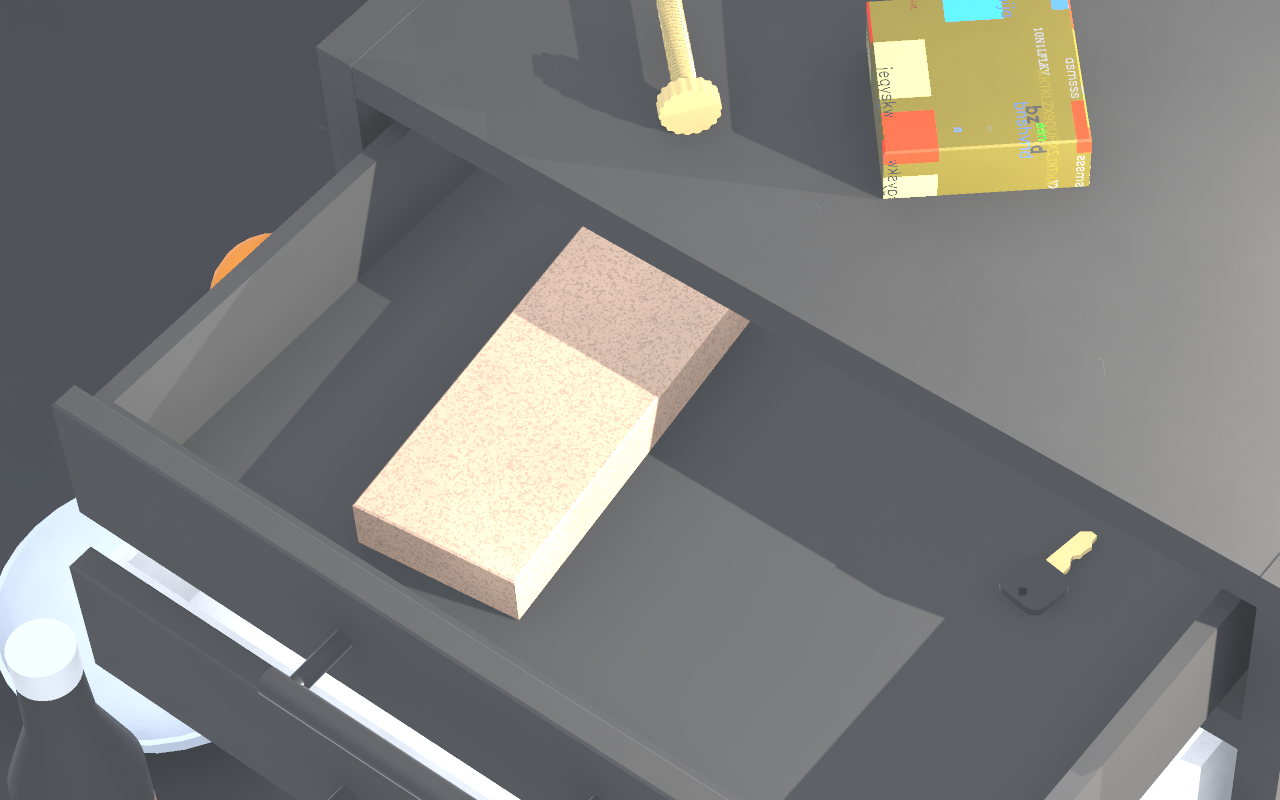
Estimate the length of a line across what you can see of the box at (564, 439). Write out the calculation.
Real span ≈ 7.6 cm
Endpoints: (468, 365), (622, 484)
Apparent span = √((622 − 468)² + (484 − 365)²) = 195 px
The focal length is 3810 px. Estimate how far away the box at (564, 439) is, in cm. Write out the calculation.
Depth = focal length × real span ÷ apparent span = 3810 × 7.6 ÷ 195 = 148.5 cm
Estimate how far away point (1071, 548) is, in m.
1.407
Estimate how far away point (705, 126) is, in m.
1.433
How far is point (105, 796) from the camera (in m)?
1.623
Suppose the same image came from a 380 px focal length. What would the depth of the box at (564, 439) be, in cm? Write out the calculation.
Depth = focal length × real span ÷ apparent span = 380 × 7.6 ÷ 195 = 14.8 cm
